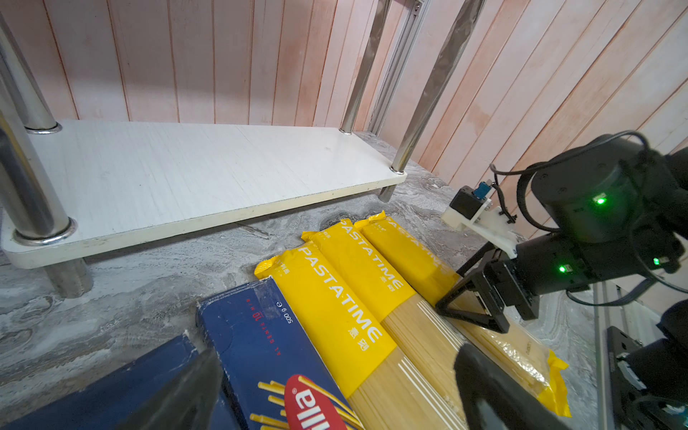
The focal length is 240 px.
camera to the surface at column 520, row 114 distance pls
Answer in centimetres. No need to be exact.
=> 57 cm.
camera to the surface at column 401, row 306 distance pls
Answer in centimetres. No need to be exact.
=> 27 cm.
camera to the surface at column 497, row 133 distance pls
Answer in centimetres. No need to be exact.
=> 61 cm.
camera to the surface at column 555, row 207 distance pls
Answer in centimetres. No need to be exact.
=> 20 cm.
